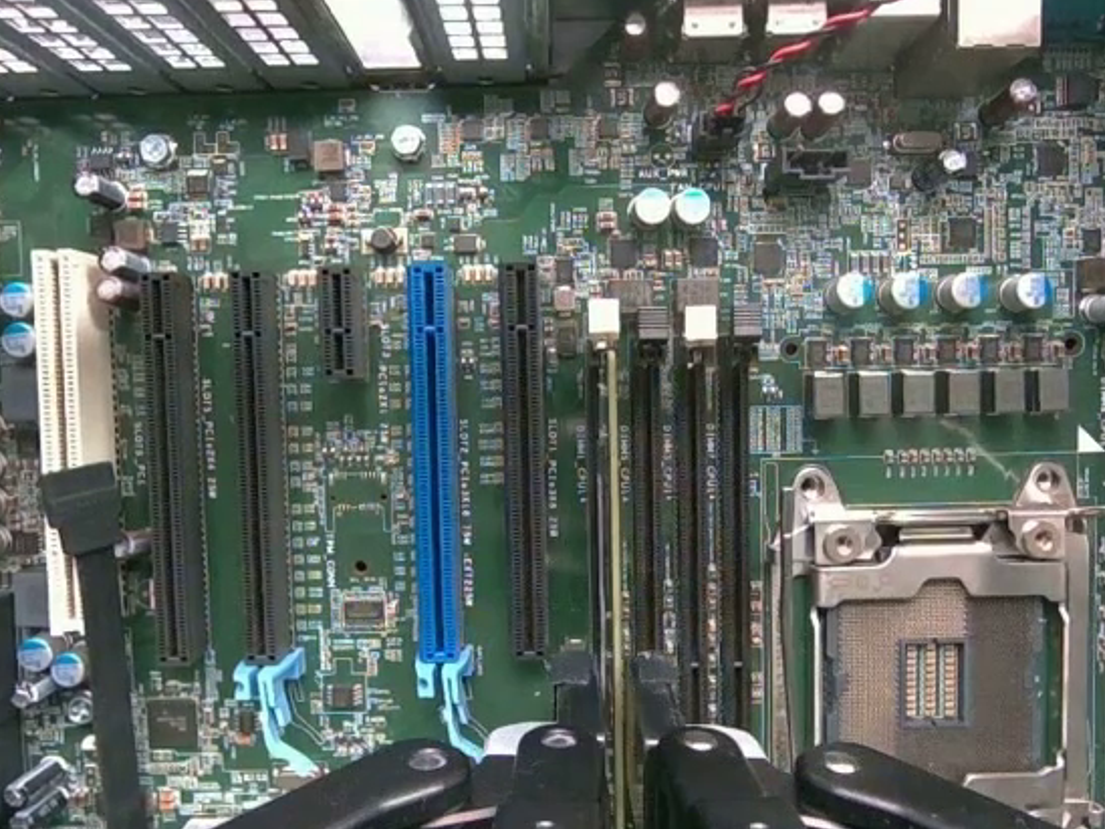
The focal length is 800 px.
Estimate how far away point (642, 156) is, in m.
0.19
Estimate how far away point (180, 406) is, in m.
0.18
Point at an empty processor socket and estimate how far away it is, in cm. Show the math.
Location: (930, 666)
Edges: (811, 635), (1089, 635)
Size in the image = 1089 − 811 = 278 px
Actual size ≈ 6.7 cm
Depth = focal length × actual size / size in the image = 800 × 6.7 / 278 = 19.3 cm
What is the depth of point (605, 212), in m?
0.18
